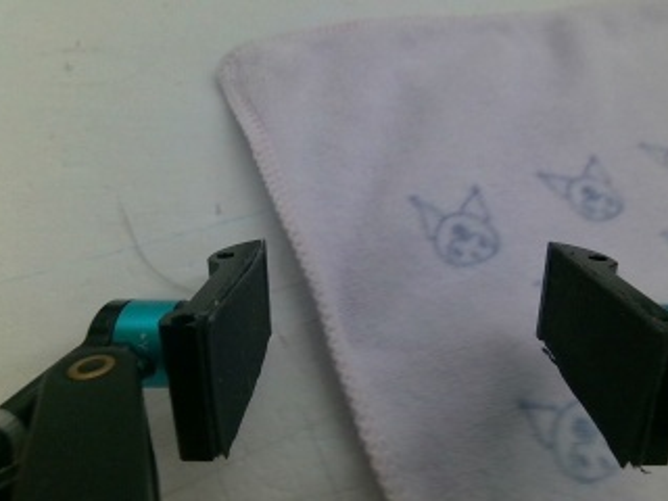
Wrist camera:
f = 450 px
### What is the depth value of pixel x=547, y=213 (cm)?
14.2 centimetres

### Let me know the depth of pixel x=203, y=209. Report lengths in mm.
125 millimetres

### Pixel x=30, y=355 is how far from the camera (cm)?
9.9 centimetres

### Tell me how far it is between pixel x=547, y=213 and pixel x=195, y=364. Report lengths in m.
0.120 metres

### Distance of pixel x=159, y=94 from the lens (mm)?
145 millimetres

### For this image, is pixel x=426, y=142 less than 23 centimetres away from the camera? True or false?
True

